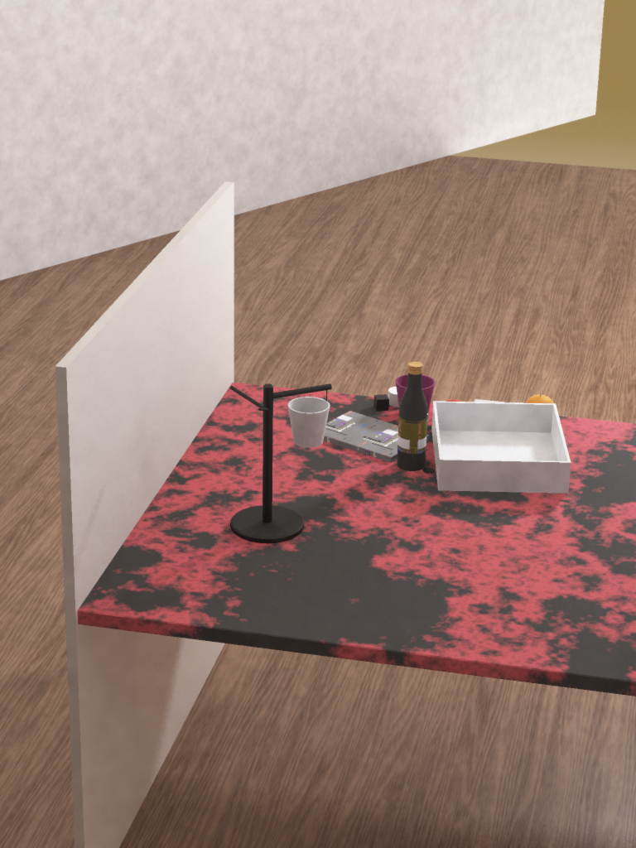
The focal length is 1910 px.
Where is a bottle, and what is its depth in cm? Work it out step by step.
Position in the image: (412, 422)
Edge pixels: (410, 470), (415, 362)
Apparent span = √((415 − 410)² + (470 − 362)²) = 108 px
True span ≈ 23.7 cm
Depth = focal length × true span / apparent span = 1910 × 23.7 / 108 = 419.1 cm
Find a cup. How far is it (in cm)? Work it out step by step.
Position in the image: (308, 421)
Edge pixels: (291, 422), (325, 422)
Apparent span = 325 − 291 = 34 px
True span ≈ 6.7 cm
Depth = focal length × true span / apparent span = 1910 × 6.7 / 34 = 376.4 cm
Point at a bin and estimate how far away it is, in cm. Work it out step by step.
Position in the image: (499, 447)
Edge pixels: (433, 445), (566, 448)
Apparent span = √((566 − 433)² + (448 − 445)²) = 133 px
True span ≈ 27.9 cm
Depth = focal length × true span / apparent span = 1910 × 27.9 / 133 = 400.7 cm
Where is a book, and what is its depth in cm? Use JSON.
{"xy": [364, 436], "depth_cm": 415.9}
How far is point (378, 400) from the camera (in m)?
4.305
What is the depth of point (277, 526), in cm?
375.4
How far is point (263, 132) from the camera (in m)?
7.749
